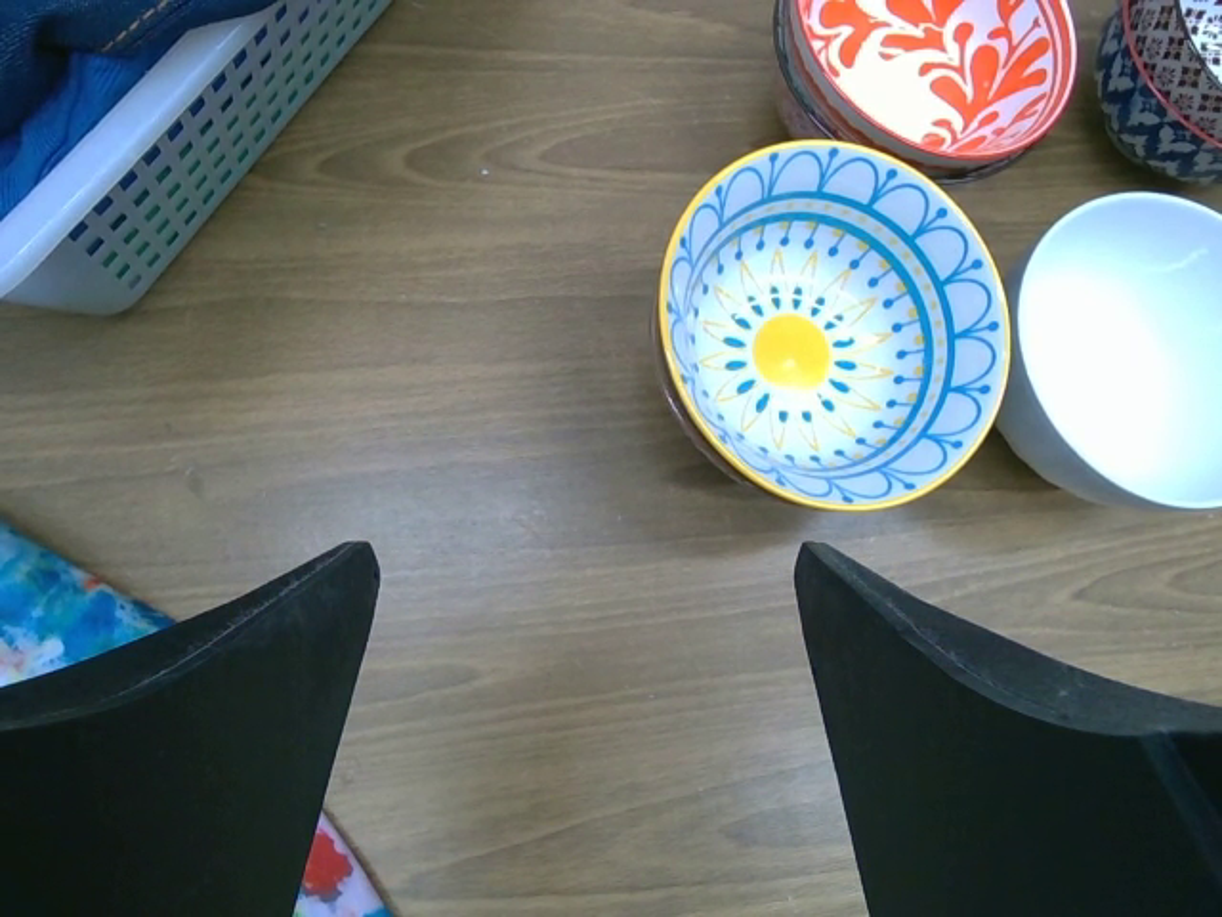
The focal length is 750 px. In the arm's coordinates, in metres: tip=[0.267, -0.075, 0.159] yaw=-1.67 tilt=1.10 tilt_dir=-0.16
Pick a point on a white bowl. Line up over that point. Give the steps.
White bowl: pixel (1110, 409)
Spot straight below the gripper: (560, 599)
Offset right in the image ≈ 0.222 m
Offset up in the image ≈ 0.074 m
Image right, in the arm's axes = (cos(yaw), sin(yaw)) = (cos(-1.67), sin(-1.67)) = (-0.099, -0.995)
Image up, in the arm's axes = (-sin(yaw), cos(yaw)) = (0.995, -0.099)
Move = offset right · image right + offset up · image up = 0.222 · (-0.099, -0.995) + 0.074 · (0.995, -0.099) = (0.052, -0.228) m
Goal = tip + move = (0.267, -0.075) + (0.052, -0.228) = (0.319, -0.303) m
Length of the move = √(0.052² + (-0.228)²) = 0.234 m
Already lined up (within 0.02 m)? 0.234 ≥ 0.02, so no
